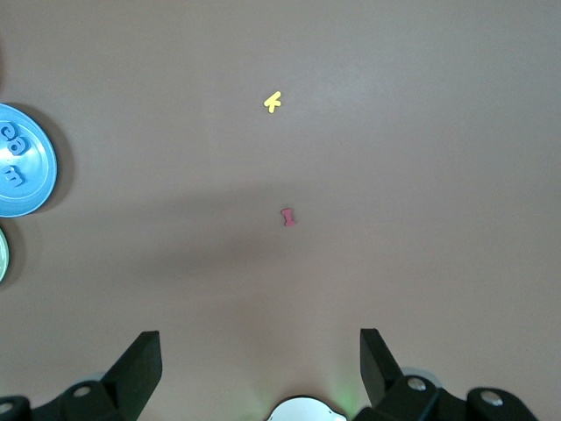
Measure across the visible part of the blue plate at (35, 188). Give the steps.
True span ≈ 17.0 cm
Edge pixels: (28, 116), (28, 213)
Span in pixels = 213 − 116 = 97 px
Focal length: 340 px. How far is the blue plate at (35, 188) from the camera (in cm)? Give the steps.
Distance = focal length × true span ÷ span in pixels = 340 × 17.0 ÷ 97 = 59.6 cm
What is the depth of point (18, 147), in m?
0.593
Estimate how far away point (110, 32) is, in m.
0.558
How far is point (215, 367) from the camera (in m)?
0.702
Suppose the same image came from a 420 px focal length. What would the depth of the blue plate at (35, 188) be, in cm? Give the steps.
Distance = focal length × true span ÷ span in pixels = 420 × 17.0 ÷ 97 = 73.6 cm
